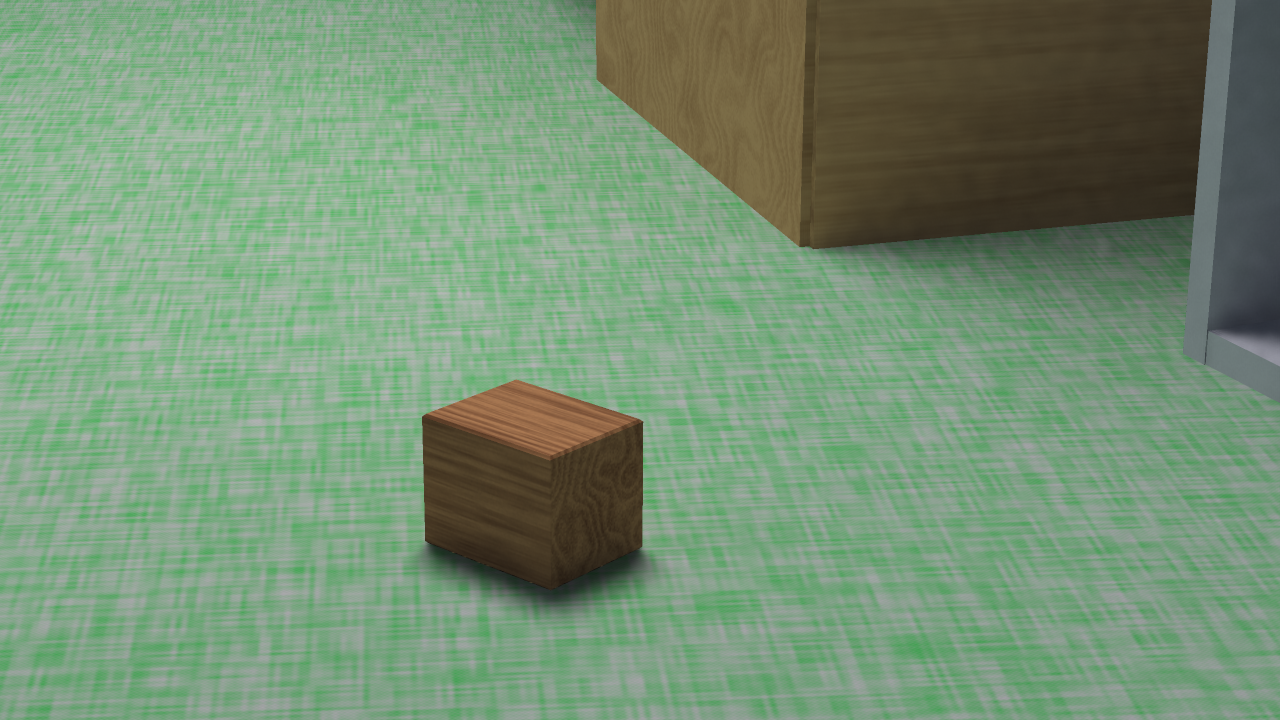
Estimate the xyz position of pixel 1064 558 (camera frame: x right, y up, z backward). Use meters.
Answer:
(0.105, -0.049, -0.635)

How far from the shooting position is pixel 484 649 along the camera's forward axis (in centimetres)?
58.6

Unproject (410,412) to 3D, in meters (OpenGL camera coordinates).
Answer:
(-0.065, -0.015, -0.726)

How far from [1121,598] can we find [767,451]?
0.12 m

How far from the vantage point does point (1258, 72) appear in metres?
0.74

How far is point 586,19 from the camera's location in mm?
1208

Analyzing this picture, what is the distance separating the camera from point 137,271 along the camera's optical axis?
845mm

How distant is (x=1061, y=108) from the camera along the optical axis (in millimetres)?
883

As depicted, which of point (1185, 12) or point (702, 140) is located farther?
point (702, 140)

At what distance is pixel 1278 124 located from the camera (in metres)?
0.75

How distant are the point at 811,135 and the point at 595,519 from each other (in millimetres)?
275

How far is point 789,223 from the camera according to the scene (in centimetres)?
88.2

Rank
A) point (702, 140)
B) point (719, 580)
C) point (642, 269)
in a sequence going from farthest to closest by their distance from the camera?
1. point (702, 140)
2. point (642, 269)
3. point (719, 580)

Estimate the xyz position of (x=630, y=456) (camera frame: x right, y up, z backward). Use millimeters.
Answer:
(-2, -24, -626)

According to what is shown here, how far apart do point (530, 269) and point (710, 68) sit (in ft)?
0.46

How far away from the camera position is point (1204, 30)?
35.00 inches

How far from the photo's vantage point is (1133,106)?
2.922 ft

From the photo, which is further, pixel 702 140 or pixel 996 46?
pixel 702 140

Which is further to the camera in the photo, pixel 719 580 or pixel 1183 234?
pixel 1183 234

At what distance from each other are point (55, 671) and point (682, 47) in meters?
0.47

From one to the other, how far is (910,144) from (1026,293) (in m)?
0.07

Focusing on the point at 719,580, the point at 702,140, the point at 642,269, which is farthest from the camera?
the point at 702,140

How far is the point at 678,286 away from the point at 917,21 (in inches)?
4.81
